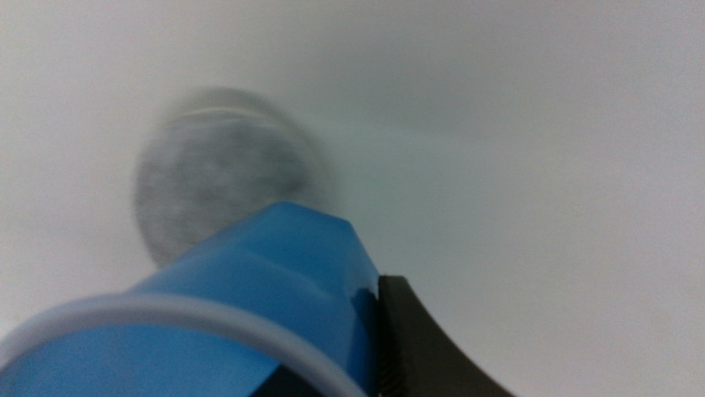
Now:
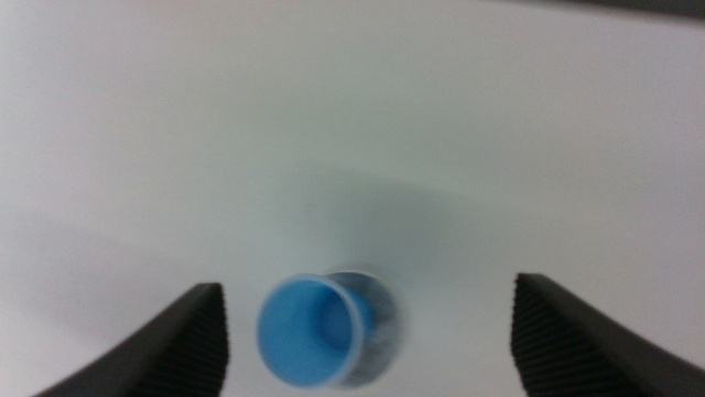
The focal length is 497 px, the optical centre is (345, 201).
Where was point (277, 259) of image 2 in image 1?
[69, 89]
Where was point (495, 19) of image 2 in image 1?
out of view
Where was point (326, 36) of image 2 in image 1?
out of view
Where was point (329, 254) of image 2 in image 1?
[167, 64]
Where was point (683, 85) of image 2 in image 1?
out of view
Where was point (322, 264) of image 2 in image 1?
[156, 86]
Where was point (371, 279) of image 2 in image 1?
[255, 103]
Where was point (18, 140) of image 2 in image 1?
out of view
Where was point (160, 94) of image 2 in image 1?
out of view
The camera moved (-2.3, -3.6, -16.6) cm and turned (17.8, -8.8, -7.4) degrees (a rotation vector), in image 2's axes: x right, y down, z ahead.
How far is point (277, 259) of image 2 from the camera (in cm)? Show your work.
In image 1: (69, 89)
Lens distortion: small
Corrected for the turn = (69, 89) rotated by (-17.8, 8.8, 7.4) degrees = (173, 221)
Shift in x = 173 - 277 = -104 px
Pixels from centre = 173 - 345 = -172 px
Depth = (focal length * move right - pixels from centre * move ahead) / shift = (497 * (-2.3) - (-172) * (-16.6)) / (-104) = (-1143.1 - 2855.2) / (-104) = -3998.3 / (-104) = 38.4 cm
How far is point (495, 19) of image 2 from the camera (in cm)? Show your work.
In image 1: out of view, so can't triangulate
Estimated depth ~ 37.4 cm
